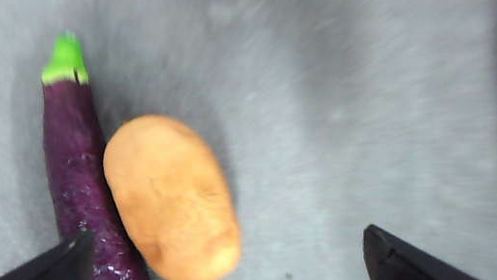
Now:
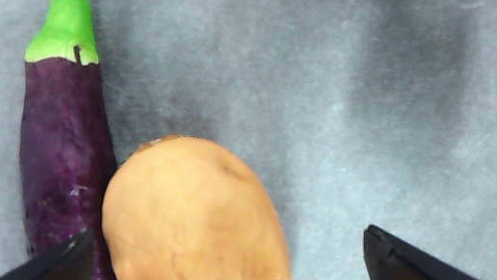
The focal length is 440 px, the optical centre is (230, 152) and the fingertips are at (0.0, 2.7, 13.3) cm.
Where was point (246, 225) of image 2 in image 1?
[194, 160]
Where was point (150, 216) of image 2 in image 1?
[134, 158]
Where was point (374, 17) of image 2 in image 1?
[266, 36]
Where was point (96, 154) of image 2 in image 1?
[94, 135]
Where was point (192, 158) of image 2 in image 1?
[156, 124]
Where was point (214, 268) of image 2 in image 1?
[177, 186]
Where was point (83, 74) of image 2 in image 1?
[80, 88]
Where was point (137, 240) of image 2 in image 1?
[127, 173]
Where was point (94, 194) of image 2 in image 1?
[96, 159]
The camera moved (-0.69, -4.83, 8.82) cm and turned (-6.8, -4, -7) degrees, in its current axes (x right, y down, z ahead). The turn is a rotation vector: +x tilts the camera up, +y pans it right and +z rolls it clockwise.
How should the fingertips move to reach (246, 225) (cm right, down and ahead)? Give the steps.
Same point in image 1: (194, 160)
Lens distortion: small
Corrected for the turn = (194, 160) rotated by (6.8, 4, 7) degrees = (227, 105)
Disparity in y = 105 - 225 = -120 px
Pixels from centre = 105 - 152 = -47 px
Depth = (focal length * move down - pixels from centre * move ahead) / disparity = (440 * (-4.83) - (-47) * 8.82) / (-120) = (-2125.2 - (-414.54)) / (-120) = -1710.66 / (-120) = 14.3 cm
Right of the camera = (x - centre x) * depth / focal length = (246 - 230) * 14.3 / 440 = 0.5 cm
Down from the camera = (y - centre y) * depth / focal length = (225 - 152) * 14.3 / 440 = 2.4 cm
From the fingertips = (right, down, depth) - fingertips = (0.5, 2.4, 14.3) - (0.0, 2.7, 13.3) = (0.5, -0.3, 1.0) cm
Is that point where the fingertips would close? maybe
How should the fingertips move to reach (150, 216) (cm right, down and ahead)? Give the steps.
Same point in image 1: (134, 158)
Lens distortion: small
Corrected for the turn = (134, 158) rotated by (6.8, 4, 7) degrees = (168, 96)
Disparity in y = 96 - 216 = -120 px
Pixels from centre = 96 - 152 = -56 px
Depth = (focal length * move down - pixels from centre * move ahead) / disparity = (440 * (-4.83) - (-56) * 8.82) / (-120) = (-2125.2 - (-493.92)) / (-120) = -1631.28 / (-120) = 13.6 cm
Right of the camera = (x - centre x) * depth / focal length = (150 - 230) * 13.6 / 440 = -2.5 cm
Down from the camera = (y - centre y) * depth / focal length = (216 - 152) * 13.6 / 440 = 2.0 cm
From the fingertips = (right, down, depth) - fingertips = (-2.5, 2.0, 13.6) - (0.0, 2.7, 13.3) = (-2.5, -0.7, 0.3) cm
Is that point where the fingertips would close? maybe
